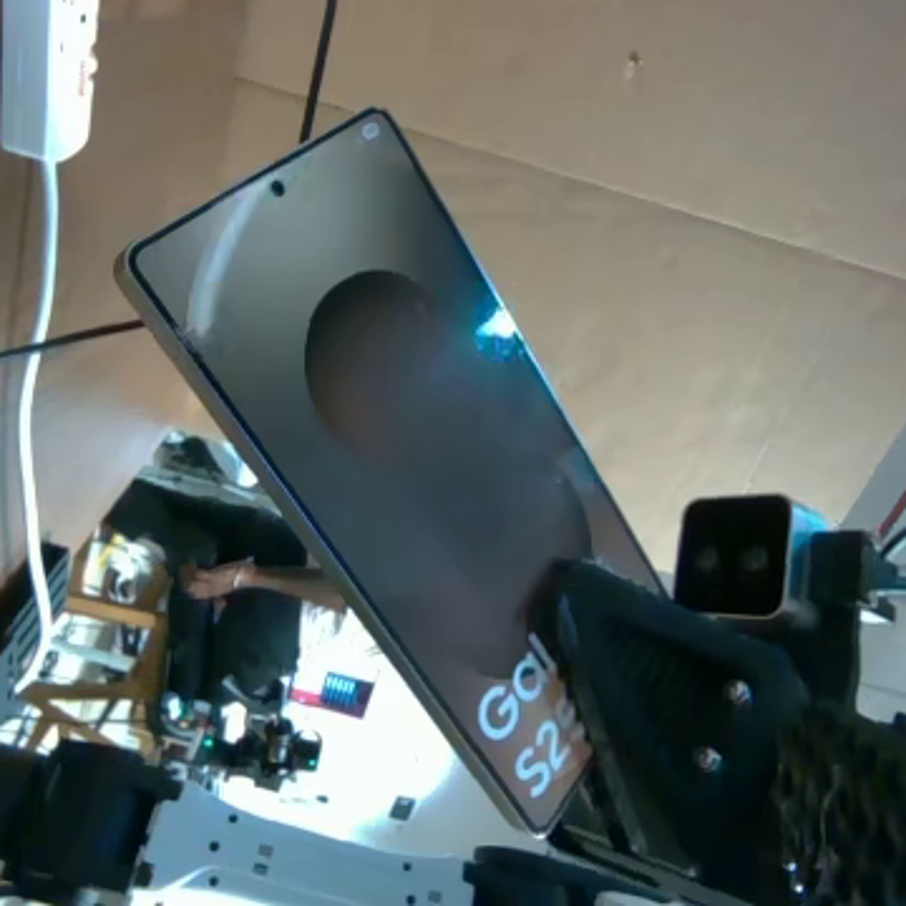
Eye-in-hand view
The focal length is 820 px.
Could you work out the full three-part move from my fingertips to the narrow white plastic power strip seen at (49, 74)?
The move is 17.4 centimetres left, 6.4 centimetres up and 37.1 centimetres forward.
